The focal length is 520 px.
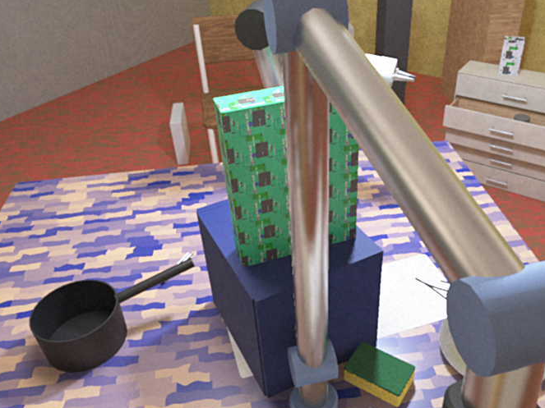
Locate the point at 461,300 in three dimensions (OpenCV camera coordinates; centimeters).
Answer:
(12.9, 6.6, 34.7)

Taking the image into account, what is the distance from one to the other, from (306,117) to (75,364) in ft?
2.51

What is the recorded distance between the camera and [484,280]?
0.34 metres

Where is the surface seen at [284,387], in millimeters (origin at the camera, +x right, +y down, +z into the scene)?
(24, 346, 980)

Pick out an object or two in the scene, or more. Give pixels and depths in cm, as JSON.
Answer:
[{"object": "pot", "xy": [83, 316], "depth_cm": 118.0}, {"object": "sponge", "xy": [379, 373], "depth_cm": 95.3}]

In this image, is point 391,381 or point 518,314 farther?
point 391,381

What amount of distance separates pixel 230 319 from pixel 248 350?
0.09m

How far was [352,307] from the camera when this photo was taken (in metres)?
0.95

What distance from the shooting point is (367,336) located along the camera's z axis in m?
1.02

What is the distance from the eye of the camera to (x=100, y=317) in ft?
3.85

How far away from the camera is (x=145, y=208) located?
1513 millimetres

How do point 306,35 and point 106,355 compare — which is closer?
point 306,35

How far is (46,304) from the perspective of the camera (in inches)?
43.90

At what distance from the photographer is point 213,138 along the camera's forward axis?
257.0cm

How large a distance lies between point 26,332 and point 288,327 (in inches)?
24.52

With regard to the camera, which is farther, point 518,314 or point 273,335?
point 273,335

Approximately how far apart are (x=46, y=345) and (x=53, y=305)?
12.8 cm

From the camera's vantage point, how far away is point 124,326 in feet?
3.67
